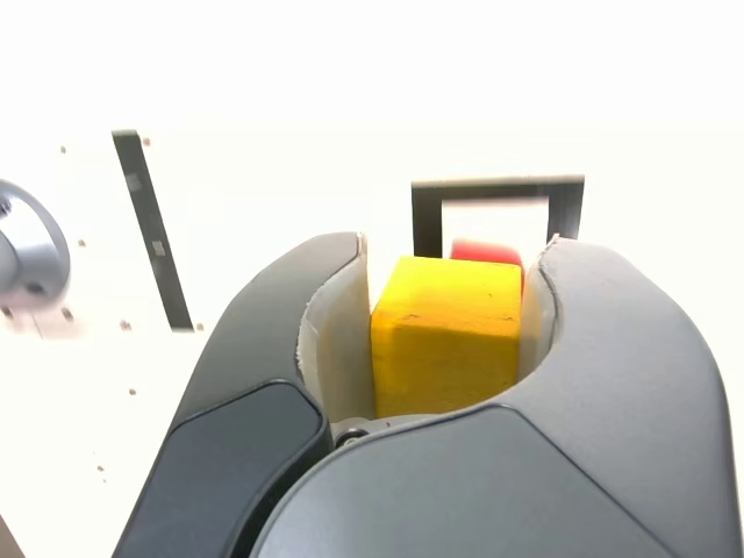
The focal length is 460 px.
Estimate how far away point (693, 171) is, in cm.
24.1
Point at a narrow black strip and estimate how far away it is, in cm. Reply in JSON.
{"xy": [128, 142], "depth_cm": 29.1}
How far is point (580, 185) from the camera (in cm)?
25.4
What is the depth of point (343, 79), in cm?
25.2
